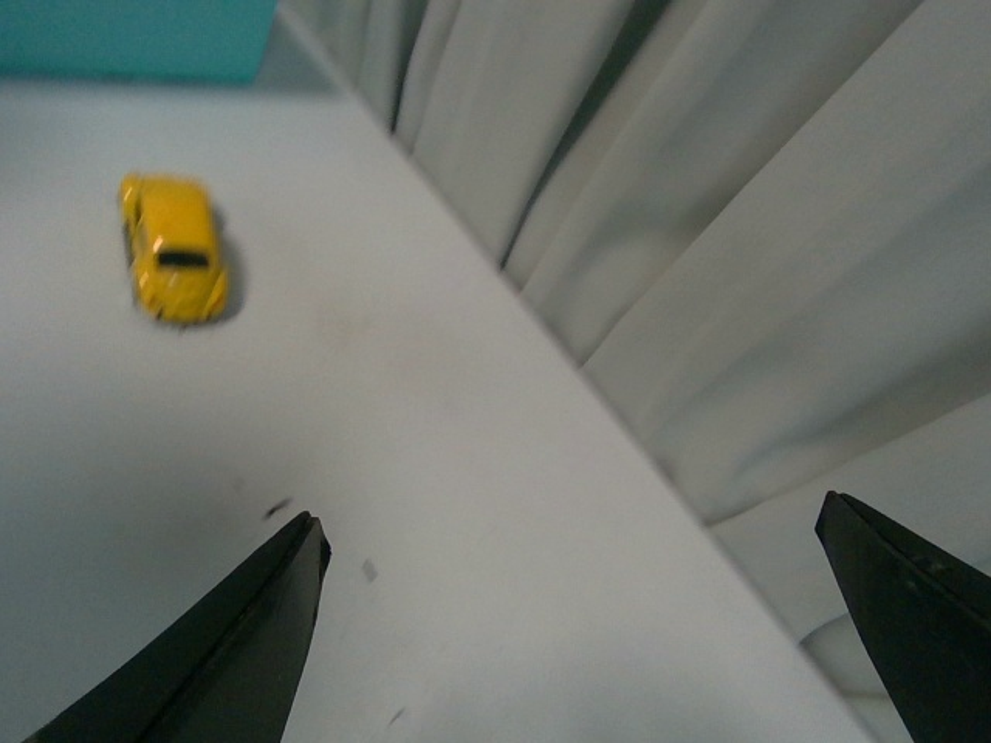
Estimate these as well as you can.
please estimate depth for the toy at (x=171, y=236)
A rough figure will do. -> That's 33 cm.
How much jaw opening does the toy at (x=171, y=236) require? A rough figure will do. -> It measures about 5 cm.
